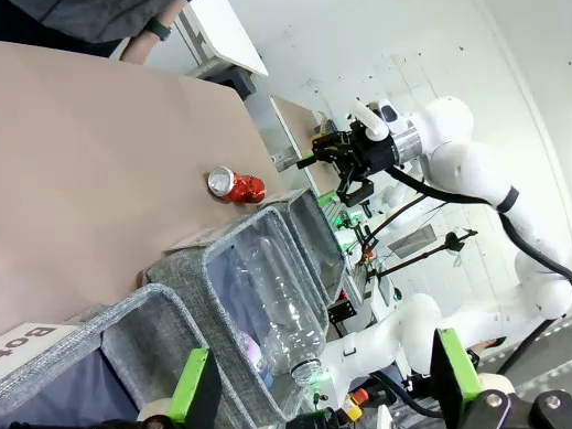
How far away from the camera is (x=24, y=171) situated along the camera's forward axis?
1.057 ft

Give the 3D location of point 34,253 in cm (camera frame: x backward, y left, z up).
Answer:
(-30.0, 22.0, -3.0)

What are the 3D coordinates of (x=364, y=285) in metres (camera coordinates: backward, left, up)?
(-2.379, -0.482, -0.428)

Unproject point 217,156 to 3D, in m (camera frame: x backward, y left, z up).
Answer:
(-0.763, 0.133, 0.115)

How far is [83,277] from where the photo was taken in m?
0.34

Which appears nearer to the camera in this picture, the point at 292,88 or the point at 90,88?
the point at 90,88

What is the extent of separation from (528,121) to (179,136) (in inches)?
131.81

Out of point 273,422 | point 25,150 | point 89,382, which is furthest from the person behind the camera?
point 273,422

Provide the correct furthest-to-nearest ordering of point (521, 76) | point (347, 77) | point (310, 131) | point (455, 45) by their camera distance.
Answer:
point (347, 77), point (455, 45), point (521, 76), point (310, 131)

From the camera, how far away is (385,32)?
3495 millimetres

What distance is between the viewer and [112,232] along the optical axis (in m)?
0.41

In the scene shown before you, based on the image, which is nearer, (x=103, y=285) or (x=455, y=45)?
(x=103, y=285)

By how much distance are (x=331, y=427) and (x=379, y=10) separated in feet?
12.19

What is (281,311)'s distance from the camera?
2.215 feet

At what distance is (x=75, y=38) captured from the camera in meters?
0.51

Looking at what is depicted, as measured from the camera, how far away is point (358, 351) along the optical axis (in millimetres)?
923

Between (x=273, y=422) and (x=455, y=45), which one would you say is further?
(x=455, y=45)

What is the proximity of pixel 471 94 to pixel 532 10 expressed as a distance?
3.416 ft

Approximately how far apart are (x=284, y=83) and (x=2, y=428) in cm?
399.3

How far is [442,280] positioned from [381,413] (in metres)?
2.47

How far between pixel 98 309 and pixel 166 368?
84 mm

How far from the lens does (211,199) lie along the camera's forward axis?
66.3 centimetres

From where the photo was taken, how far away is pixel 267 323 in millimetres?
643
